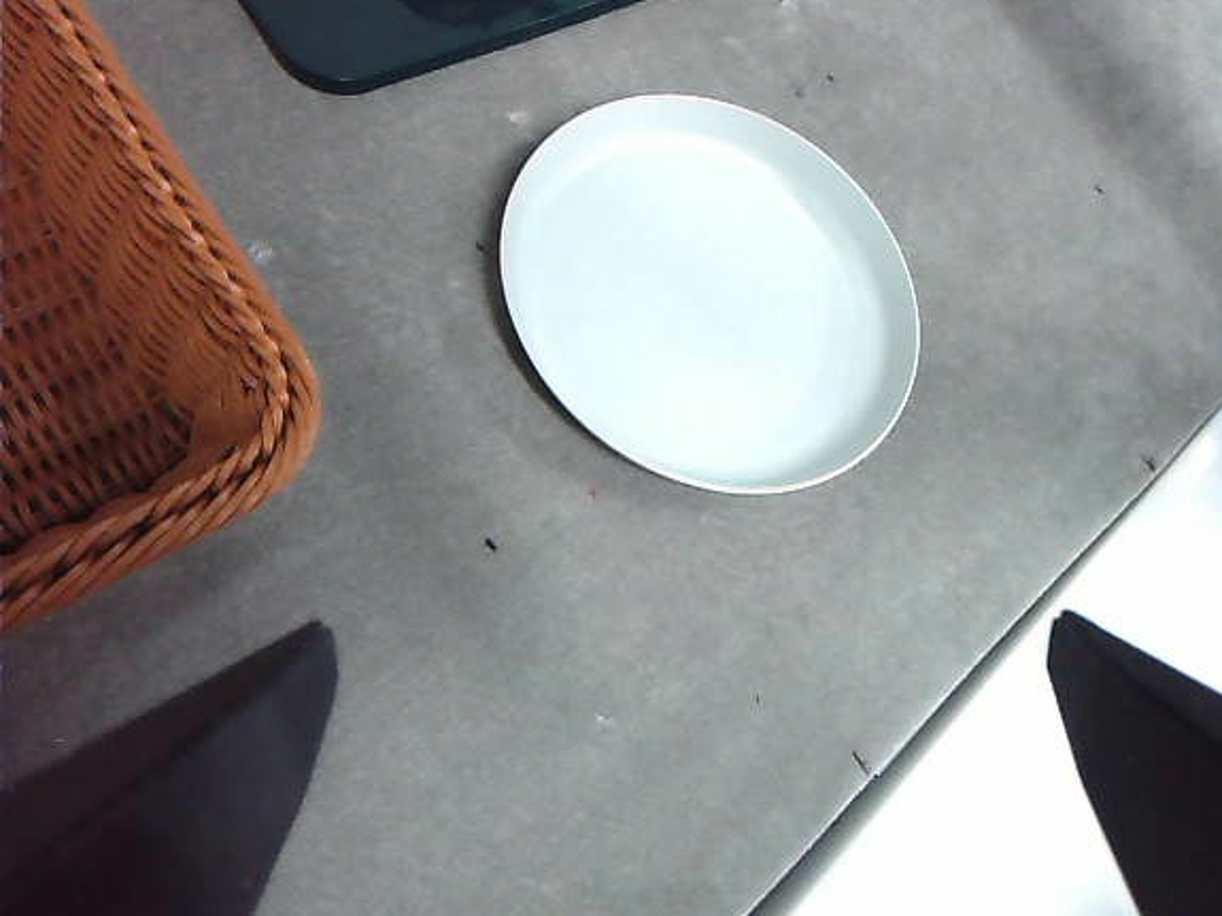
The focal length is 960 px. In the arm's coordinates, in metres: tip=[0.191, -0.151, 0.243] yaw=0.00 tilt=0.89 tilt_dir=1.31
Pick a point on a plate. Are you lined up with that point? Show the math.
Plate: pixel (706, 287)
Going straight down, the gripper lands at: (496, 821)
Error right in the picture ≈ 0.069 m
Error up in the picture ≈ 0.213 m
Picture right, in the arm's axes = (cos(yaw), sin(yaw)) = (cos(0.00), sin(0.00)) = (1.000, 0.000)
Picture up, in the arm's axes = (-sin(yaw), cos(yaw)) = (0.000, 1.000)
Move = error right × picture right + error up × picture up = 0.069 × (1.000, 0.000) + 0.213 × (0.000, 1.000) = (0.069, 0.213) m
Goal = tip + move = (0.191, -0.151) + (0.069, 0.213) = (0.260, 0.062) m
Distance to move = √(0.069² + 0.213²) = 0.224 m
Lined up (within 0.02 m)? 0.224 ≥ 0.02, so no
